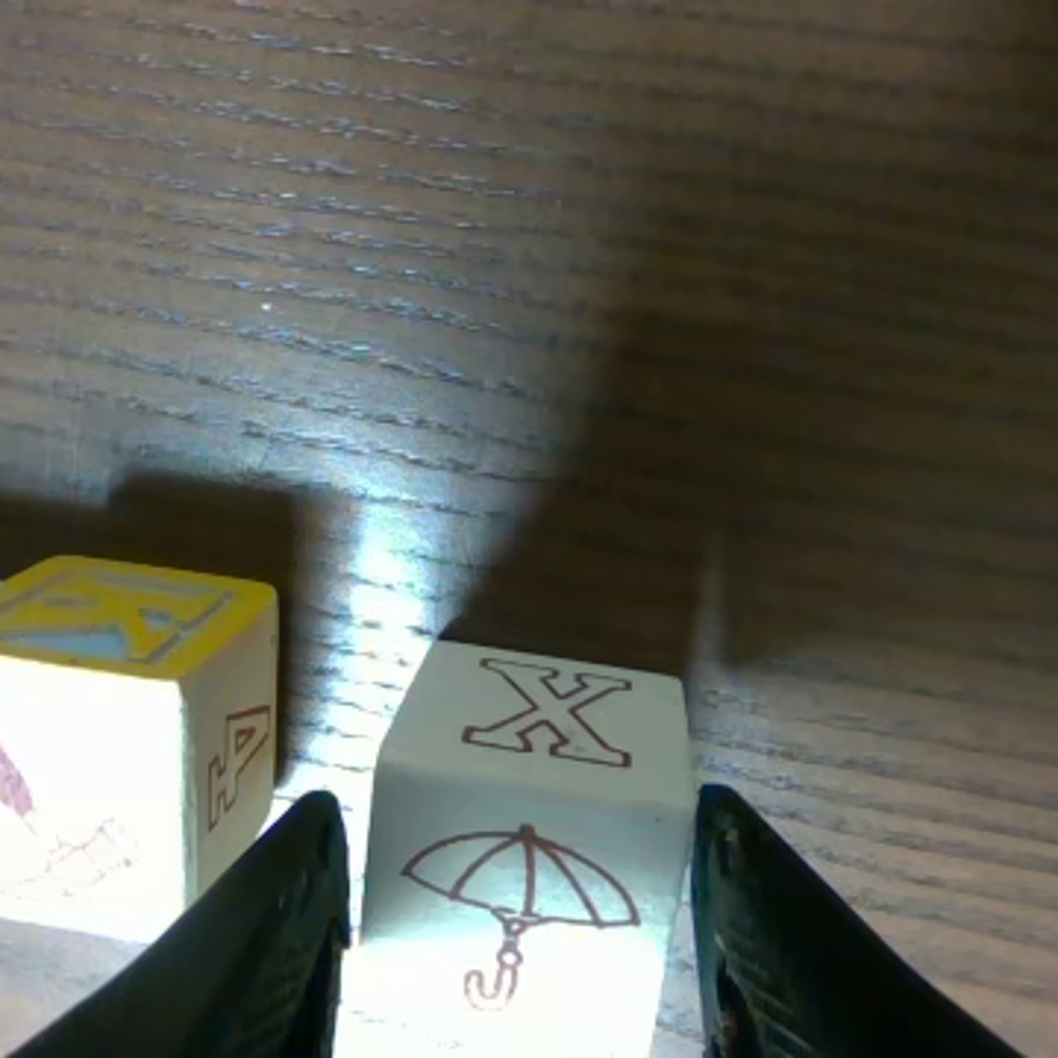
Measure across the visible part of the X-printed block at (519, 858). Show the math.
Physical span ≈ 2.8 cm
Edges: (371, 840), (680, 879)
Span in the image = √((680 - 371)² + (879 - 840)²) = 311 px
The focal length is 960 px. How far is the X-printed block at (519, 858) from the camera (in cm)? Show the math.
Depth = focal length · physical span / span in the image = 960 · 2.8 / 311 = 8.6 cm
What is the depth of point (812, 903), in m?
0.070
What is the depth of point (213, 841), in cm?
10.2
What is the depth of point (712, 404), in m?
0.106
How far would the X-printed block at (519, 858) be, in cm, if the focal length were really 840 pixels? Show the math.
Depth = focal length · physical span / span in the image = 840 · 2.8 / 311 = 7.6 cm
